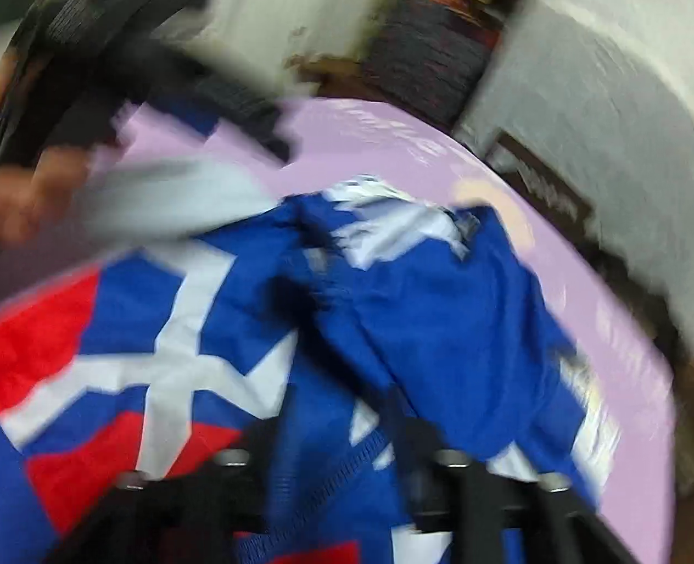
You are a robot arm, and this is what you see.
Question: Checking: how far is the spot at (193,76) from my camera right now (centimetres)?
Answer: 11.2 cm.

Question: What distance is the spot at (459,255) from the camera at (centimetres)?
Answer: 24.5 cm.

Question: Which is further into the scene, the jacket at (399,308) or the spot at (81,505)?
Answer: The jacket at (399,308).

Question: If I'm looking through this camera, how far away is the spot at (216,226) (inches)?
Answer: 8.6 in.

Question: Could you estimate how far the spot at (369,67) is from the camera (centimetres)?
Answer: 136.8 cm.

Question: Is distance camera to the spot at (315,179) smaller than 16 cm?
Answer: Nope.

